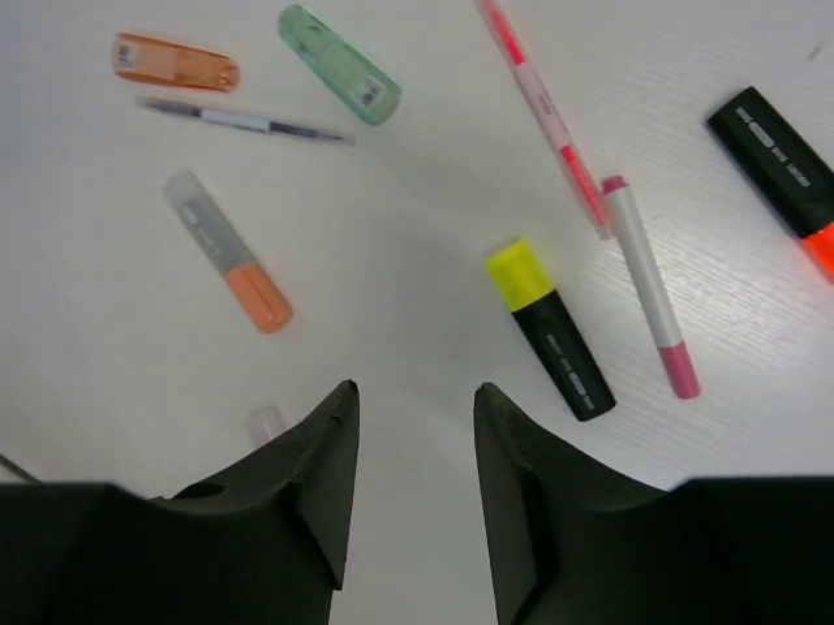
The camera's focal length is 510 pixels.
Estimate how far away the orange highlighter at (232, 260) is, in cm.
34.2
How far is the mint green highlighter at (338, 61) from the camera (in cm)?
27.8
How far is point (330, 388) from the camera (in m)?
0.331
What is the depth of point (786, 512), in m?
0.033
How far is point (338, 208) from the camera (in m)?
0.309
